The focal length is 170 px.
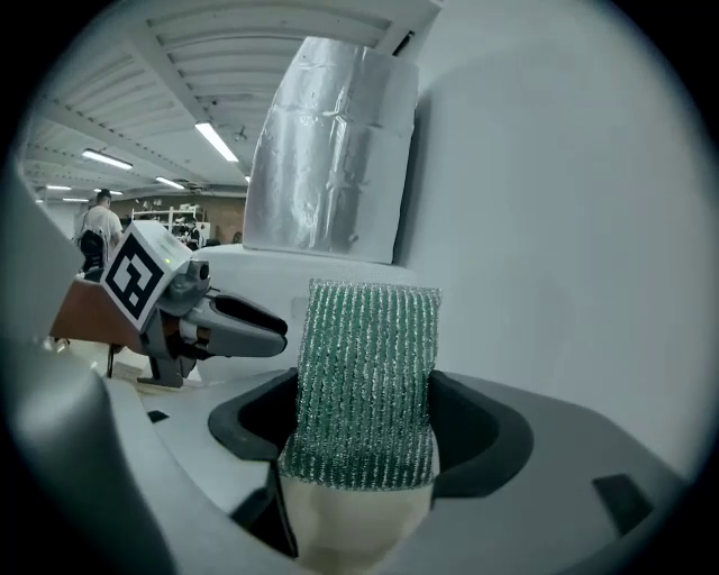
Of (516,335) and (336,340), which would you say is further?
(516,335)

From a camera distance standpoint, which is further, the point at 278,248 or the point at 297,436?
the point at 278,248

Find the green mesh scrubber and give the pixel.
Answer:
[363, 377]

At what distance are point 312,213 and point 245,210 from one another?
149 millimetres

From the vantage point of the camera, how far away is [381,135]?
0.330m

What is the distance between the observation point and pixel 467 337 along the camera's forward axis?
0.866 ft

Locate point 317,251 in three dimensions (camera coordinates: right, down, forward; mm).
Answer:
(-98, -83, 368)

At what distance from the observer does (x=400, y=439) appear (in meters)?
0.064

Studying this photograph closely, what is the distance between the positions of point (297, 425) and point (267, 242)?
35.6cm

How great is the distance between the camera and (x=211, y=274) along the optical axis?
244mm

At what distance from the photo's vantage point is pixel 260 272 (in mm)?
277

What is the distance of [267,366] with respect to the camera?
0.321m

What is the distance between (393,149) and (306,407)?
49.9 cm

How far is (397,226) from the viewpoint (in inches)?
15.94

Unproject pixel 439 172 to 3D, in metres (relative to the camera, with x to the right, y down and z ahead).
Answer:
(0.191, -0.283, 0.346)

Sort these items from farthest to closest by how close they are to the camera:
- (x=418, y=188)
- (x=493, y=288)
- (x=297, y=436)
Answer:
1. (x=418, y=188)
2. (x=493, y=288)
3. (x=297, y=436)

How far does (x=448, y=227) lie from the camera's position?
32.5 centimetres

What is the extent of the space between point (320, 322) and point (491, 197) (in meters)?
0.339
